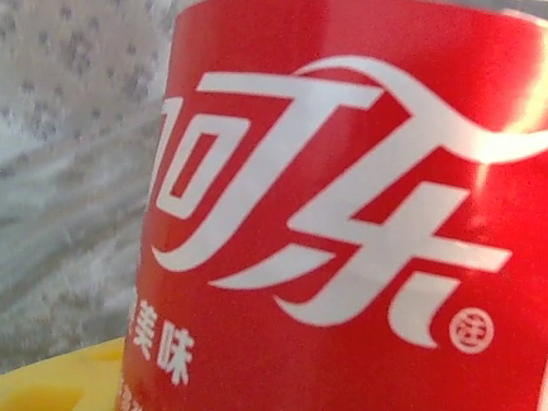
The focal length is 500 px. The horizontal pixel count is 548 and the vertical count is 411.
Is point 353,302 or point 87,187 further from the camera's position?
point 87,187

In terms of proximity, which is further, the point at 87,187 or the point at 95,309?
the point at 87,187

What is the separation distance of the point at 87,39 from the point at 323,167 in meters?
0.542

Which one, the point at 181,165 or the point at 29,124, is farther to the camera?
the point at 29,124

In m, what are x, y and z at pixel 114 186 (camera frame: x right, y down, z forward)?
(-0.169, -0.021, 0.538)

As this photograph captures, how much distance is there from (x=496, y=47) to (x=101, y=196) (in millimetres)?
520

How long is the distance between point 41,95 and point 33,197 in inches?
4.29

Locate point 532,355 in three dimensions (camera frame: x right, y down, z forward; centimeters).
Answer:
(2.7, 1.6, 5.1)

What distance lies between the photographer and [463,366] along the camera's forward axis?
0.051 metres

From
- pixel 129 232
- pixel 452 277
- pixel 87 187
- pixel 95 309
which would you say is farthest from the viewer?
pixel 87 187

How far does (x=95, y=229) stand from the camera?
1.646ft

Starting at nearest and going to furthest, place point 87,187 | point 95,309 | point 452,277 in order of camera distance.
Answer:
point 452,277 → point 95,309 → point 87,187

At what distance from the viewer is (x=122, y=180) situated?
544mm

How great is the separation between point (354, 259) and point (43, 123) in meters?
0.575

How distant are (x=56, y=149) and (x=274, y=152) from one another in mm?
576

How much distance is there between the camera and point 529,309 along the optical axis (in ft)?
0.168

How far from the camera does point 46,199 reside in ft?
1.725

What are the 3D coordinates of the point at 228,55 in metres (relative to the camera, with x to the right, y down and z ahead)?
(-0.005, -0.018, 0.059)

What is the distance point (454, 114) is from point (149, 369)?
0.048m

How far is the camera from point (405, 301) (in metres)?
0.051

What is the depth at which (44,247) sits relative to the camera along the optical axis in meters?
0.487

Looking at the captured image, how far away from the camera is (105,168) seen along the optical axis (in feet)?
1.820

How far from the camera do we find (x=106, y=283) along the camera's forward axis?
0.463m
